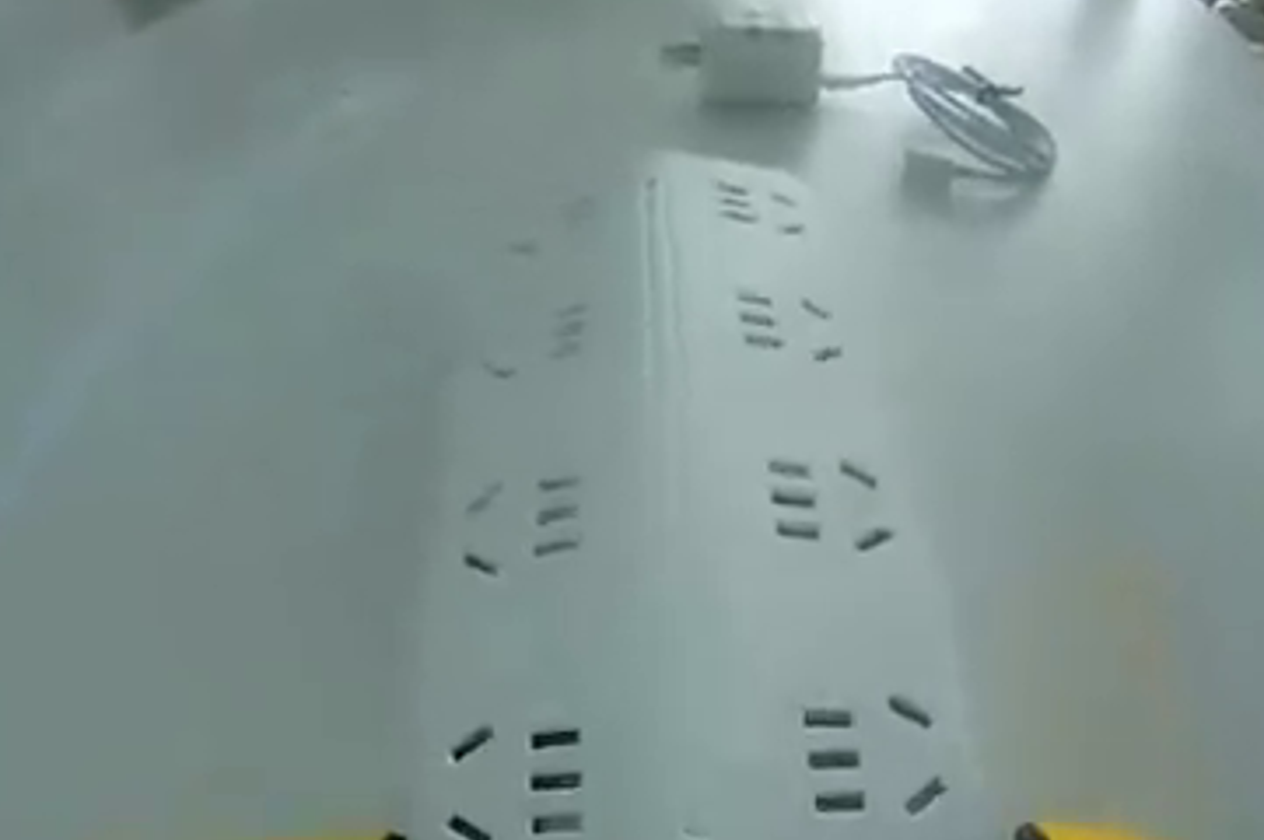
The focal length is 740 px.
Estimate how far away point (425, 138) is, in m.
0.265
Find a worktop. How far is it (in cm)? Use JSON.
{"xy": [134, 460], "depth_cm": 17.3}
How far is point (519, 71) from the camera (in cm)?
30.0
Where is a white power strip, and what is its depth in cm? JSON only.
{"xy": [667, 565], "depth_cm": 11.2}
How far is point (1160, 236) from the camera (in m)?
0.231
